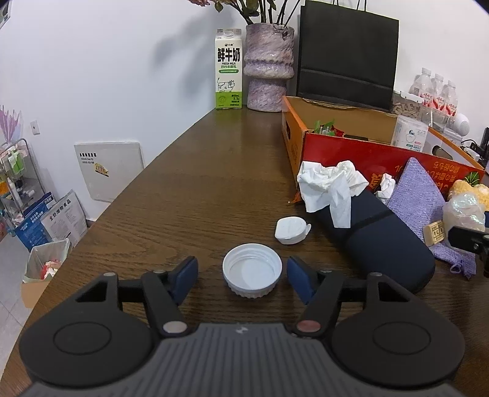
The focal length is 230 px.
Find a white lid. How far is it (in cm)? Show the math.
Position in the image: (252, 267)
Edges: (222, 270), (281, 270)
Span in the image = 281 − 222 = 59 px
True span ≈ 4.1 cm
Depth = focal length × true span ÷ span in the image = 230 × 4.1 ÷ 59 = 16.0 cm
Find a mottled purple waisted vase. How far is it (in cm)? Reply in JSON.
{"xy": [269, 57], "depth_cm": 47.1}
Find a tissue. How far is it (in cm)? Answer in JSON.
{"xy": [323, 186], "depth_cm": 18.9}
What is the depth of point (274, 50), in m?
0.462
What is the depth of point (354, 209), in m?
0.187
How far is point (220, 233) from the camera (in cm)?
20.8
